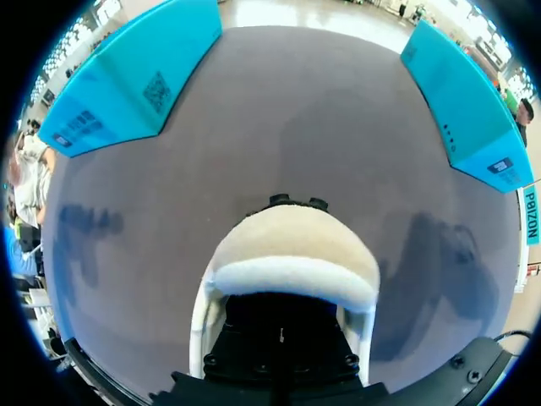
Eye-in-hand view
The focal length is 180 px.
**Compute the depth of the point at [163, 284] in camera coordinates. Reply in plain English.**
The camera sees the point at [163, 284] at a depth of 13.7 centimeters.

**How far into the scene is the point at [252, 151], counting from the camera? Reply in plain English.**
The point at [252, 151] lies at roughly 16.6 centimeters from the camera.

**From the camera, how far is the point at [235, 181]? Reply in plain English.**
In this image, the depth of the point at [235, 181] is roughly 15.9 centimeters.

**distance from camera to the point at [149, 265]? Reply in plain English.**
From the viewpoint of this photo, the point at [149, 265] is 14.0 centimeters away.

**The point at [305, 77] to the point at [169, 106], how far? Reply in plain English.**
A string stretched from the point at [305, 77] to the point at [169, 106] would measure 18.5 centimeters.

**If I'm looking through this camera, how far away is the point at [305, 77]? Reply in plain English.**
Along the camera's viewing axis, the point at [305, 77] is 19.1 centimeters out.

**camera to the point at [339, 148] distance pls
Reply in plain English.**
The depth at the point at [339, 148] is 16.9 centimeters.

